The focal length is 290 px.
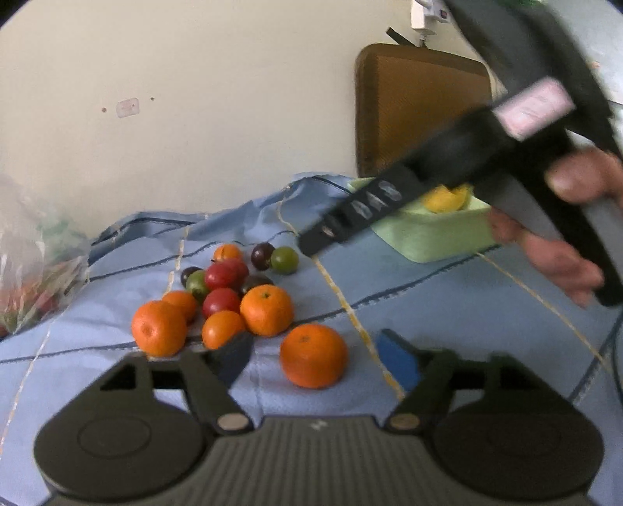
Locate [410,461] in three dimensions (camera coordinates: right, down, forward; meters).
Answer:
(0.018, 0.038, 0.045)

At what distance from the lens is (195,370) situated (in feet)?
0.272

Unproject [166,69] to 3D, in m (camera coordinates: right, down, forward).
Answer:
(-0.211, -0.274, 0.290)

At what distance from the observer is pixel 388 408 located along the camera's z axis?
5.39 inches

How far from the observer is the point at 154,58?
274mm

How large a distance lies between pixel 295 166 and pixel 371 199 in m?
0.357

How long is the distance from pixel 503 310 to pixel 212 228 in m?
0.357

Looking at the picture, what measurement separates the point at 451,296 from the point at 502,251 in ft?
0.355

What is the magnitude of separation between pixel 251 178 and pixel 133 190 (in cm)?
18.5

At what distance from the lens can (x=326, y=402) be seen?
0.145 m

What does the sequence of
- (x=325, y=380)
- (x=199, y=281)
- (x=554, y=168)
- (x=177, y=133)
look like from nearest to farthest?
(x=554, y=168), (x=325, y=380), (x=199, y=281), (x=177, y=133)

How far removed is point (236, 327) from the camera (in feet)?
0.589

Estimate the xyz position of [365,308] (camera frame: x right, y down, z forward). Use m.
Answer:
(0.034, 0.030, 0.211)

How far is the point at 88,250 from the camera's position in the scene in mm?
317

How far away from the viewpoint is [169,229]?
1.250 feet

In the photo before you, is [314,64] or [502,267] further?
[314,64]

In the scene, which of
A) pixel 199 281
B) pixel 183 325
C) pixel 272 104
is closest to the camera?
pixel 183 325

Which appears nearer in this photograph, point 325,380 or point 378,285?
point 325,380

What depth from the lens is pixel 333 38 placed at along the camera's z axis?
348mm

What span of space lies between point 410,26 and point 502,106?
0.488 metres

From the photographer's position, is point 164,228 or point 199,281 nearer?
point 199,281

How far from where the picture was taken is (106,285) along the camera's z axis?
0.925 feet

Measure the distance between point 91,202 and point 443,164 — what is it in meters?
0.460
